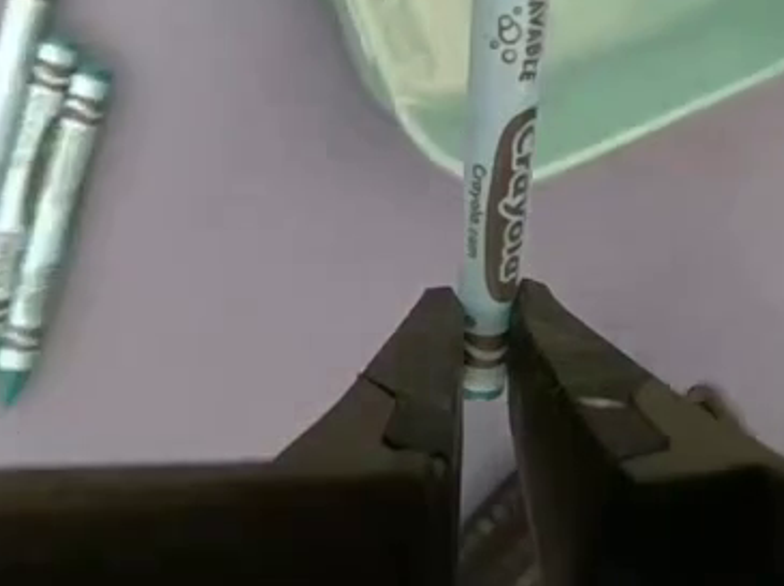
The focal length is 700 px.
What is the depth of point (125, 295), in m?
0.189
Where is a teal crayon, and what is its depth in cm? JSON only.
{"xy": [89, 93], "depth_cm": 17.2}
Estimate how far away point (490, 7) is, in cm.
7.9
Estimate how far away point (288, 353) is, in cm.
20.8
